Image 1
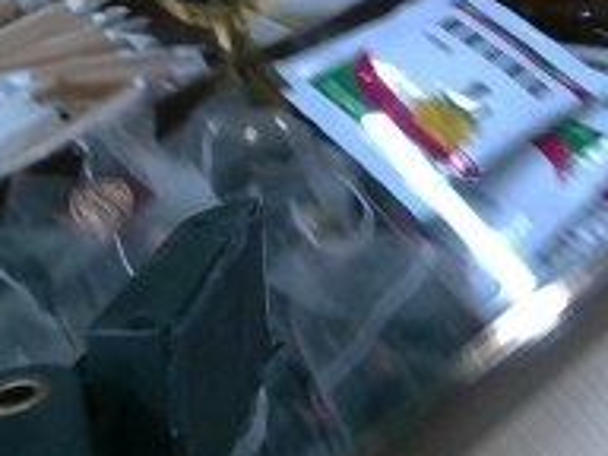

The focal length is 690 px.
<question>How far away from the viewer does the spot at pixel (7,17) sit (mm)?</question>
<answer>It's 263 mm away.</answer>
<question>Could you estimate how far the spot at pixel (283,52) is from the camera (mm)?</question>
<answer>Estimated at 222 mm.</answer>
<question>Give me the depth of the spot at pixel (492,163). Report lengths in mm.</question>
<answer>Looks like 194 mm.</answer>
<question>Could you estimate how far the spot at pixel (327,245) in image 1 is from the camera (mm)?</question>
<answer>It's about 177 mm away.</answer>
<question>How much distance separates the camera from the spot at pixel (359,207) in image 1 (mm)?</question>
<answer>Approximately 182 mm.</answer>
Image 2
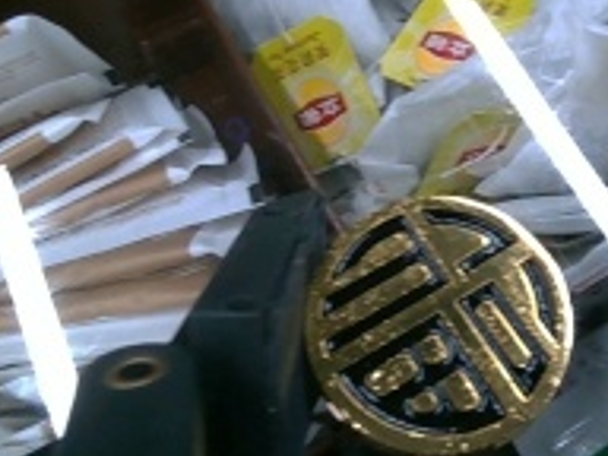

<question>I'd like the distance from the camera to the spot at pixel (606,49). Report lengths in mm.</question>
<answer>Depth: 128 mm.</answer>
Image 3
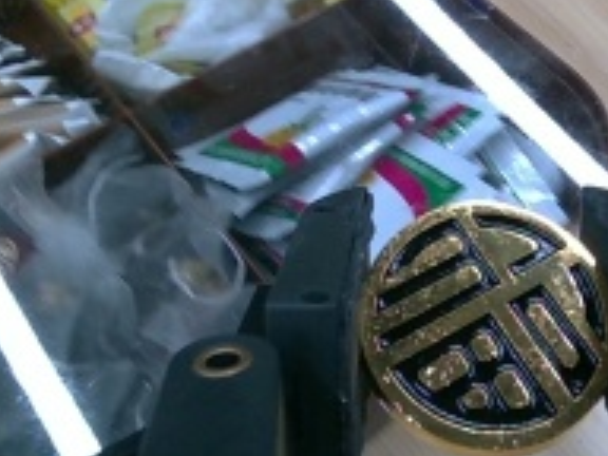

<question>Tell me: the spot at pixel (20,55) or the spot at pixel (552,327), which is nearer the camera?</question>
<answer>The spot at pixel (552,327) is closer to the camera.</answer>
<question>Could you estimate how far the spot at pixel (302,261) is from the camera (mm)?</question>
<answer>About 83 mm from the camera.</answer>
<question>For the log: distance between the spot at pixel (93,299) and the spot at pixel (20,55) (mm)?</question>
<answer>Close to 123 mm.</answer>
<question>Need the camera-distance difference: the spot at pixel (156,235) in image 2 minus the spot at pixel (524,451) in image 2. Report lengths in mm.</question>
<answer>By about 31 mm.</answer>
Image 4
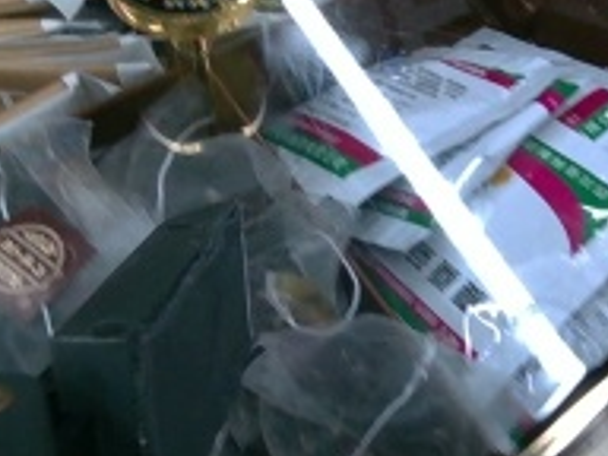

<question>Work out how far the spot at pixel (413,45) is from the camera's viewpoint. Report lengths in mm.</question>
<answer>The camera is 233 mm from the spot at pixel (413,45).</answer>
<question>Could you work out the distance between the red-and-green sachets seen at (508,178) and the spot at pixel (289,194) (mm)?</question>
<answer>Looks like 61 mm.</answer>
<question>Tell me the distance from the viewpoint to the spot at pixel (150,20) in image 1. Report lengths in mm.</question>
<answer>It's about 256 mm away.</answer>
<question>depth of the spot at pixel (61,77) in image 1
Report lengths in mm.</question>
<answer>Roughly 221 mm from the viewpoint.</answer>
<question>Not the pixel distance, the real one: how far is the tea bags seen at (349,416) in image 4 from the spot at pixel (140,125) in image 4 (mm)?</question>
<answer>My estimate is 83 mm.</answer>
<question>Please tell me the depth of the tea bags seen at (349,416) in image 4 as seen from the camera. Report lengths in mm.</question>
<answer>I'd say 143 mm.</answer>
